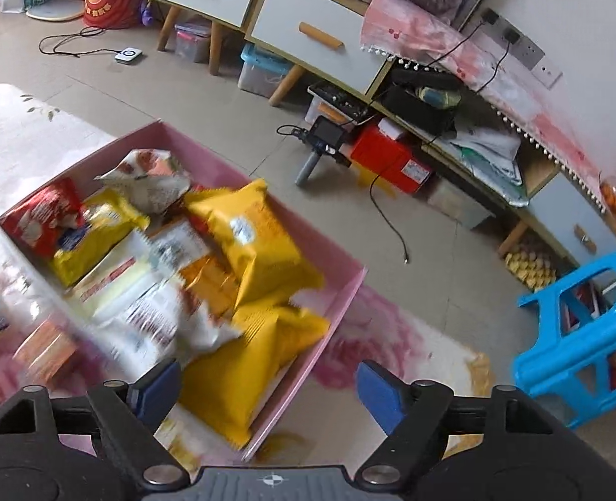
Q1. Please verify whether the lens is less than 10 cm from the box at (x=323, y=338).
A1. no

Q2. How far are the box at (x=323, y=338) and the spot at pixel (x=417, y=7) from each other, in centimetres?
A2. 100.7 cm

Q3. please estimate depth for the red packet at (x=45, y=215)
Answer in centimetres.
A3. 22.4 cm

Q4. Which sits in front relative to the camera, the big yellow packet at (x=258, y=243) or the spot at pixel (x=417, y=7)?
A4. the big yellow packet at (x=258, y=243)

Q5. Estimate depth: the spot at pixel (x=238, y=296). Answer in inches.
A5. 10.2 in

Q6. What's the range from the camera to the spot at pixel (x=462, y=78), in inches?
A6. 32.0 in

